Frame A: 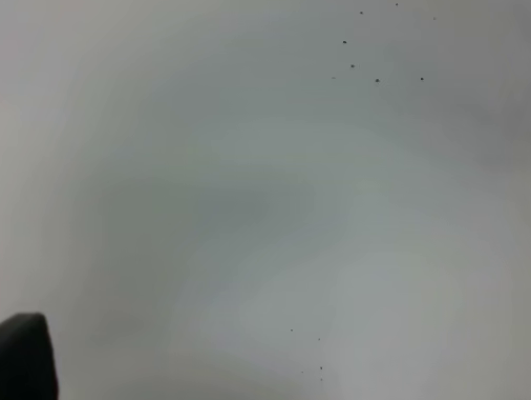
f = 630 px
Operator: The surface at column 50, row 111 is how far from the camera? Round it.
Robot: ~50 centimeters
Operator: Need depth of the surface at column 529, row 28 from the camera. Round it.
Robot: ~50 centimeters
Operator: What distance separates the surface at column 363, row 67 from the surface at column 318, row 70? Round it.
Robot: ~4 centimeters
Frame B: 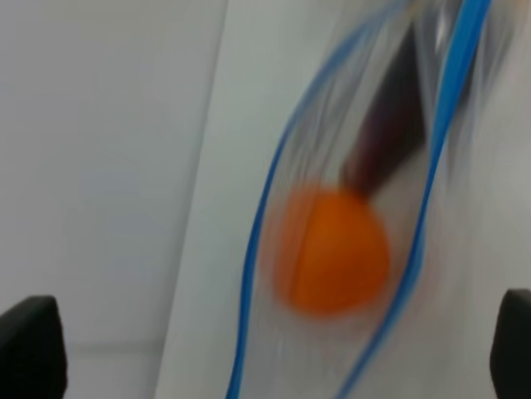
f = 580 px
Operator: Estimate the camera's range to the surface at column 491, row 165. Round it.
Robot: ~31 centimeters
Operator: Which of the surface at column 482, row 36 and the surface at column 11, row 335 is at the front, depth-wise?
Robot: The surface at column 11, row 335
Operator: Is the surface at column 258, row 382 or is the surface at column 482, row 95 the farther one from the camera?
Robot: The surface at column 258, row 382
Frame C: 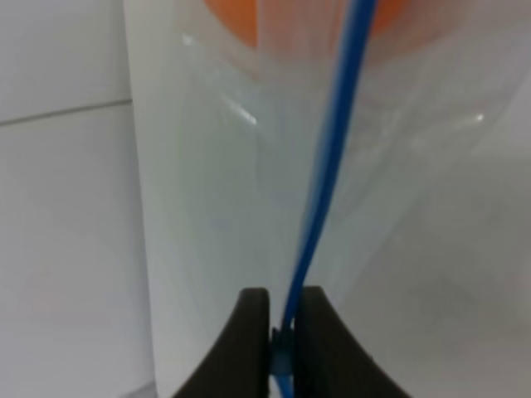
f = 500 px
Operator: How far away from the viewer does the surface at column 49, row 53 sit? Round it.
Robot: ~40 centimeters
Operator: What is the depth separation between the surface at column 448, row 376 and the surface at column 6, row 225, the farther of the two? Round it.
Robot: ~26 centimeters
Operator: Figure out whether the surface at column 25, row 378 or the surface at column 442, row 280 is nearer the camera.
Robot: The surface at column 442, row 280
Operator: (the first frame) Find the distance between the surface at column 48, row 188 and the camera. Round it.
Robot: ~46 centimeters
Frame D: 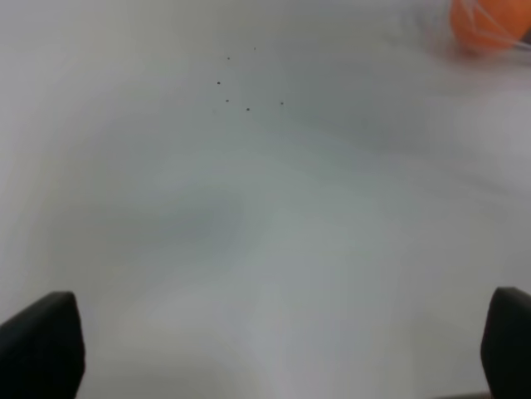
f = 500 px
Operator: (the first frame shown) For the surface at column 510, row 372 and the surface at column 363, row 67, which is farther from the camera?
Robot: The surface at column 363, row 67
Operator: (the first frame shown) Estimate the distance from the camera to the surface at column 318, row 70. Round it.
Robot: ~50 centimeters
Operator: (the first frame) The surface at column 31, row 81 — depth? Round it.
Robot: ~51 centimeters
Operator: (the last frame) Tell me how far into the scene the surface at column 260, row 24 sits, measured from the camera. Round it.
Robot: ~54 centimeters
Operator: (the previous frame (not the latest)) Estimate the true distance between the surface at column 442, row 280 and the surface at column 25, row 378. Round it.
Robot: ~48 centimeters
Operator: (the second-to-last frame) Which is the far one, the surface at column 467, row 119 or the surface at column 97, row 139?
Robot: The surface at column 97, row 139
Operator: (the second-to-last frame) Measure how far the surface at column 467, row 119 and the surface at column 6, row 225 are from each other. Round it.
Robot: ~44 centimeters
